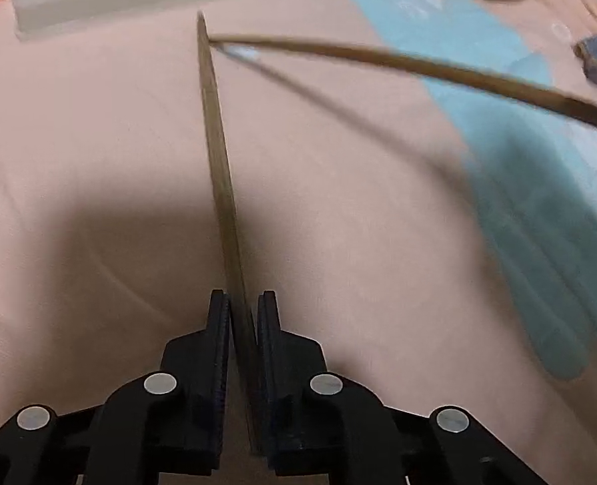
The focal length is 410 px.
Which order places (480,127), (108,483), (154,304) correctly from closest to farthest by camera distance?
(108,483)
(154,304)
(480,127)

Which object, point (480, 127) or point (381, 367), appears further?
point (480, 127)

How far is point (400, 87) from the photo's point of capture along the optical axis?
22.4 centimetres

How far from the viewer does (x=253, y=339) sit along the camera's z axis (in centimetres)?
13.0

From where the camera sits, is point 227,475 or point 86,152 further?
point 86,152

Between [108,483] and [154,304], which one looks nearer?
[108,483]

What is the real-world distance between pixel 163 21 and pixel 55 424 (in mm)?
236

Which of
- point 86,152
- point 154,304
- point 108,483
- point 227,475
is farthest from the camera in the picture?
point 86,152

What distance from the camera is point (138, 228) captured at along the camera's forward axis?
143mm

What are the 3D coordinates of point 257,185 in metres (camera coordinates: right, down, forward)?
(-0.017, -0.023, 0.165)

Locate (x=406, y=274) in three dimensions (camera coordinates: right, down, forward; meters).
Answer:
(0.042, 0.013, 0.158)

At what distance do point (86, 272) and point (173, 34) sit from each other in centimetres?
15.9

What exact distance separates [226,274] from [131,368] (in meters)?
0.05

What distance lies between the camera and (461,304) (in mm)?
155

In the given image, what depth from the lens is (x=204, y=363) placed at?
3.55 inches

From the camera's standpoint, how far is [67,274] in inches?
5.01

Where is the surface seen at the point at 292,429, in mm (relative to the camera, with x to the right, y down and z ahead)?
(0, 37, 76)

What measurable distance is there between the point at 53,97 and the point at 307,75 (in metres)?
0.14

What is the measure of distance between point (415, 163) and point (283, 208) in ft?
0.24

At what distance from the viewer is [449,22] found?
29.8 cm

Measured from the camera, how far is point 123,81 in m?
0.18

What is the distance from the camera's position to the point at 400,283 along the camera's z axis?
0.15 m

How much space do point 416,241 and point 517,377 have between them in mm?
72
